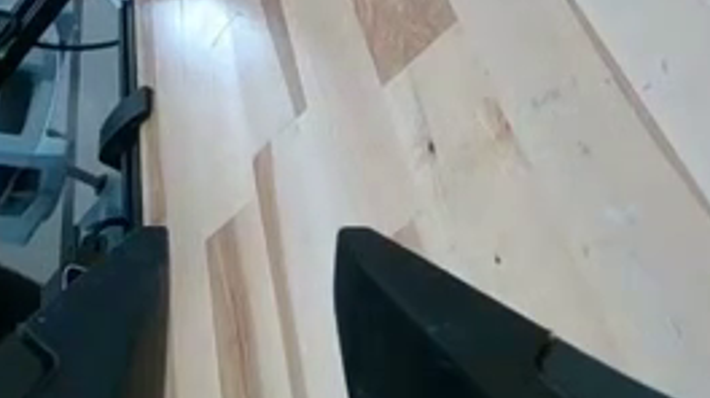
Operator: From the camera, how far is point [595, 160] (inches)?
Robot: Roughly 12.4 in.
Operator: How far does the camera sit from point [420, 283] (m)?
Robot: Roughly 0.091 m.
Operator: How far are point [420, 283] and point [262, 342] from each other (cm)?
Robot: Roughly 31.9 cm.
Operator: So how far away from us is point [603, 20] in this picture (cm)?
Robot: Roughly 33.2 cm.
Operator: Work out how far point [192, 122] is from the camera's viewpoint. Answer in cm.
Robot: Roughly 52.5 cm.
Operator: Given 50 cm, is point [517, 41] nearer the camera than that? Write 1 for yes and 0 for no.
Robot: 1
